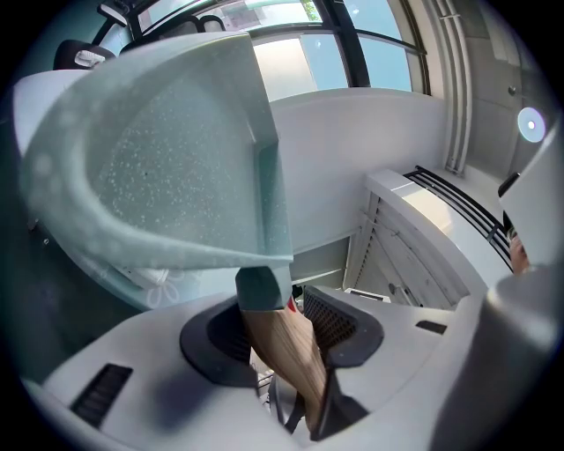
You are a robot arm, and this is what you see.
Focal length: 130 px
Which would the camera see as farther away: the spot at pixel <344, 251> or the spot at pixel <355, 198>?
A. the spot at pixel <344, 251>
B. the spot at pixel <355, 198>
A
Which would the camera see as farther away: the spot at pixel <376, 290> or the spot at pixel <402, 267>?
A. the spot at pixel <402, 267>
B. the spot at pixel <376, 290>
B
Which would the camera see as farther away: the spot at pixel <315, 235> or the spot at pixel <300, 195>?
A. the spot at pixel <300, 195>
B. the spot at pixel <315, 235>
B
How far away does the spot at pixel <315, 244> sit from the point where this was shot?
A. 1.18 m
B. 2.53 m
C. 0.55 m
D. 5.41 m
B
